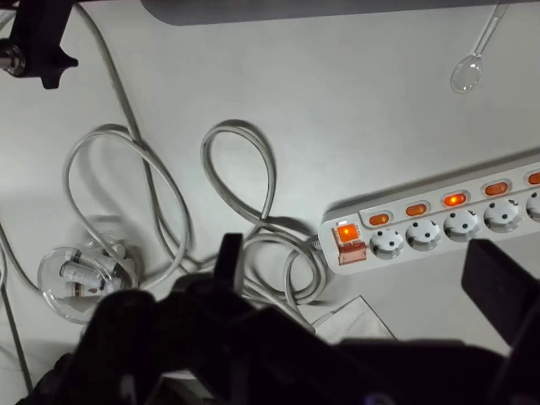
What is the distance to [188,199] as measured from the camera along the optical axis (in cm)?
56.1

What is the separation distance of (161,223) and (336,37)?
33.3cm

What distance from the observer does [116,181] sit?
57.6 cm

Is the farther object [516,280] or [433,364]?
[516,280]

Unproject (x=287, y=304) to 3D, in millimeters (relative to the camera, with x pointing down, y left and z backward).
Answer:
(141, -24, -568)

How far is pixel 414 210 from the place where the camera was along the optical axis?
46.2cm

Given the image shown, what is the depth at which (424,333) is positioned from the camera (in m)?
0.547

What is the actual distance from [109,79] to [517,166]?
49.0 cm

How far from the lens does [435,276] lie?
51.7cm

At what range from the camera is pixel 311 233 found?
538mm

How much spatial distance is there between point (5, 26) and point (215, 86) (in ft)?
0.898

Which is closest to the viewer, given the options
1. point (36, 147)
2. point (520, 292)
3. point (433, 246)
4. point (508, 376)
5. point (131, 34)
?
point (508, 376)

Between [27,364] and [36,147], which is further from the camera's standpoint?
[27,364]

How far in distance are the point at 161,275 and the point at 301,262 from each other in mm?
211

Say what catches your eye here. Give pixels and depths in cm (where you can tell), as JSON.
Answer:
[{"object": "large switch", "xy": [349, 232], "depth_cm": 49.0}, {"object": "clear spoon", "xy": [467, 73]}, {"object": "power strip", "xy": [473, 211], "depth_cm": 44.8}]

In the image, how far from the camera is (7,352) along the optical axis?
0.734 meters

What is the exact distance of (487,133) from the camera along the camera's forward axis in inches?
17.77

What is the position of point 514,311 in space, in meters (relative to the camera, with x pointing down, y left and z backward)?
(0.034, -0.076, -0.127)
